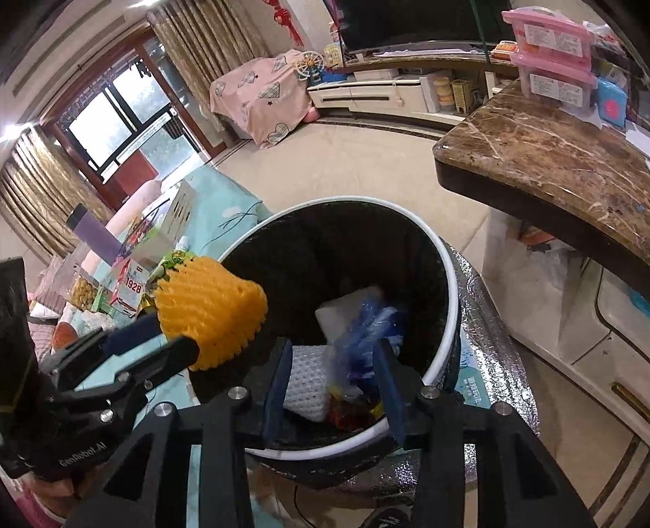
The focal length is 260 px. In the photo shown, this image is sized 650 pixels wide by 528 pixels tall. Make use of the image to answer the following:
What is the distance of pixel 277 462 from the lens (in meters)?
0.099

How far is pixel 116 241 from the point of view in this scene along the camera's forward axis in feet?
1.487

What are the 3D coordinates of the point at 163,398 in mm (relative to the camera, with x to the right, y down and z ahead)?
(-165, 133, 195)

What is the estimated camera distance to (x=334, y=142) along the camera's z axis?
160.8 cm

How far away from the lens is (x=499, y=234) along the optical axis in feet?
1.697

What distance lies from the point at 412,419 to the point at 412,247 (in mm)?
135

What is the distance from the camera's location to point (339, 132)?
5.528 ft

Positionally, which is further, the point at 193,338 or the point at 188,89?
the point at 188,89

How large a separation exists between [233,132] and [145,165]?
71.09 inches

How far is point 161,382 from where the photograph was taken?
3.96 inches

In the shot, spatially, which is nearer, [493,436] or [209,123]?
[493,436]

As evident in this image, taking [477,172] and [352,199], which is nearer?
[352,199]

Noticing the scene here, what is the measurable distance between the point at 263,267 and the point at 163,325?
119 mm

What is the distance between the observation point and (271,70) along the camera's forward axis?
186.3cm

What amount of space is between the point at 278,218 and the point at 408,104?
4.851 ft

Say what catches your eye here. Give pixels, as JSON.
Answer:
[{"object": "marble table", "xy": [544, 158]}]

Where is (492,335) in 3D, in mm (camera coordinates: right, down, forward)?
(276, 114, 344)

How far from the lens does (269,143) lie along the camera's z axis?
206.5 centimetres
